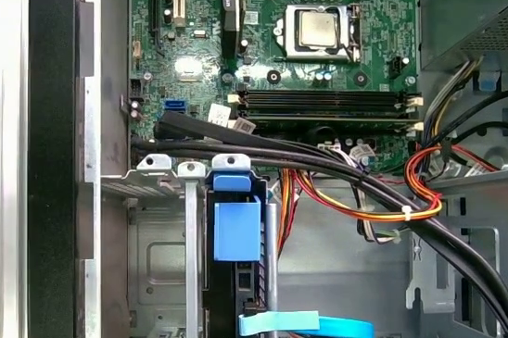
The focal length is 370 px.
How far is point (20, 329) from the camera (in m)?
0.31
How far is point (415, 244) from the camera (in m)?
0.27
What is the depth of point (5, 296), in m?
0.31
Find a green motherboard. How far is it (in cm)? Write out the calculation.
Location: (178, 64)
Edges: (129, 63), (415, 63)
Size in pixels = 415 - 129 = 286 px
Real size ≈ 24.6 cm
Depth = focal length × real size / size in pixels = 370 × 24.6 / 286 = 31.8 cm
